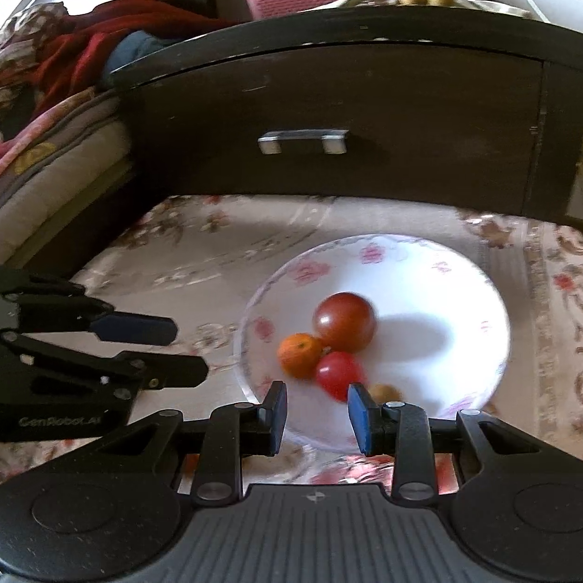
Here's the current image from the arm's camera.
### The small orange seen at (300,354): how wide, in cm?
~2.9 cm

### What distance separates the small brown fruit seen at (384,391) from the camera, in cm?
~19.0 cm

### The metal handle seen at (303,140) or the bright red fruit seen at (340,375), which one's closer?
The bright red fruit

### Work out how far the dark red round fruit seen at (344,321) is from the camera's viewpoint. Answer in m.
~0.222 m

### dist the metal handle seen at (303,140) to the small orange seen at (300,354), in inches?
~8.6 in

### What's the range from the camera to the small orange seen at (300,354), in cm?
~22.3 cm

